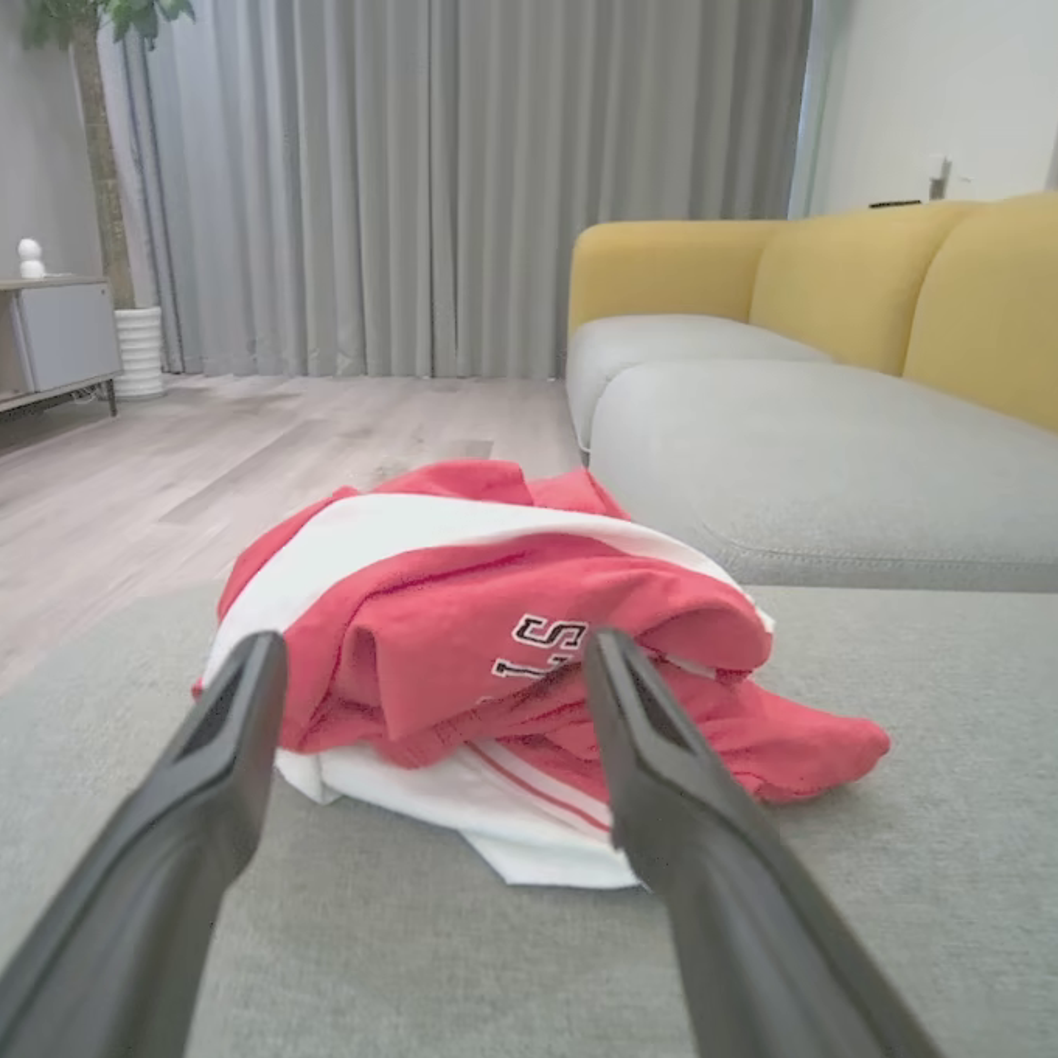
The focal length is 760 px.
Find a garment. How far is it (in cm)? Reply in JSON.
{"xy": [435, 584], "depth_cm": 22.3}
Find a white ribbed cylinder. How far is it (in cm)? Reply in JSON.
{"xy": [139, 323], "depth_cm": 300.4}
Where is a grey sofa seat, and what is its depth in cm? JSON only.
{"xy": [842, 479], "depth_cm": 72.1}
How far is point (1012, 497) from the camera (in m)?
0.676
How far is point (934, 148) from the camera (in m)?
2.001
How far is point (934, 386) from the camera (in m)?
1.385
